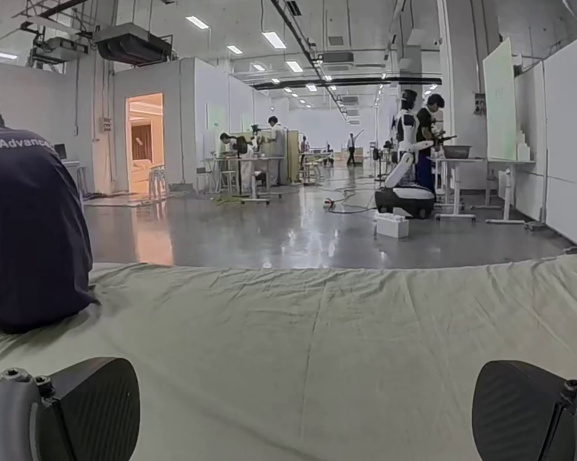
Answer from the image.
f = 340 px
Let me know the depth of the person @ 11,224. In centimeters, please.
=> 57.4
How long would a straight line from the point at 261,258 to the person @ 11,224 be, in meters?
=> 2.404
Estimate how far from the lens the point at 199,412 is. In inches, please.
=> 17.4
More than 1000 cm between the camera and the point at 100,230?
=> no
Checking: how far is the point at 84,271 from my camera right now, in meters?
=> 0.761
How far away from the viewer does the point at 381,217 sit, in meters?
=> 3.319
